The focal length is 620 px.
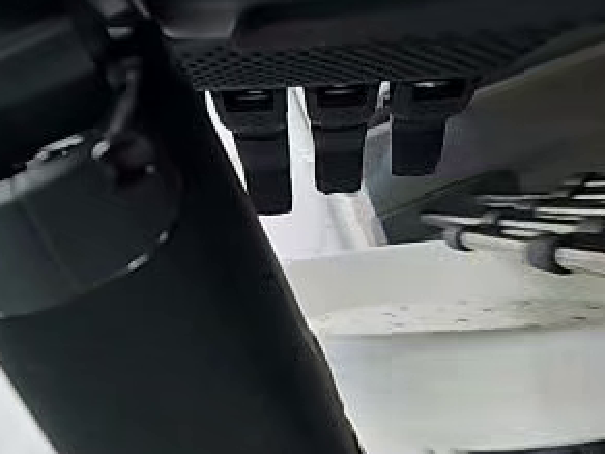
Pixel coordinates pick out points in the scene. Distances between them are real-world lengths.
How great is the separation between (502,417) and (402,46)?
0.088 meters

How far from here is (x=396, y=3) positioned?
0.185ft

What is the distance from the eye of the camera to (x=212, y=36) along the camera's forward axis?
0.061 m

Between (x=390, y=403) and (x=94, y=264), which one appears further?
(x=390, y=403)

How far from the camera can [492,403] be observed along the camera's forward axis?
132 millimetres

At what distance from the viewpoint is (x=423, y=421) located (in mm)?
137

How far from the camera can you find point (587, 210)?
19.3 centimetres

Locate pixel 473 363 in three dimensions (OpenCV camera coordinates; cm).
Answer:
(3.5, 2.8, 13.1)

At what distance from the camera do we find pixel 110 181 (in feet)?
0.177

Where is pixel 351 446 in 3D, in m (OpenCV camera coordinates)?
(0.006, 0.029, 0.080)

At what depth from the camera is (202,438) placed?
67mm

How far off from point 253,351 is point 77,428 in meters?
0.020

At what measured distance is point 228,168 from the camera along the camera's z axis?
0.220 feet

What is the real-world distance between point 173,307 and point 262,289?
0.036ft

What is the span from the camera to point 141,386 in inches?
2.47

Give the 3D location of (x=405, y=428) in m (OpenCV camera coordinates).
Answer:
(0.023, 0.045, 0.139)

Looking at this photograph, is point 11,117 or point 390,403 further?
point 390,403

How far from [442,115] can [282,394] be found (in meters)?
0.095

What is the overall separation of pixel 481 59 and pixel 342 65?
17 millimetres
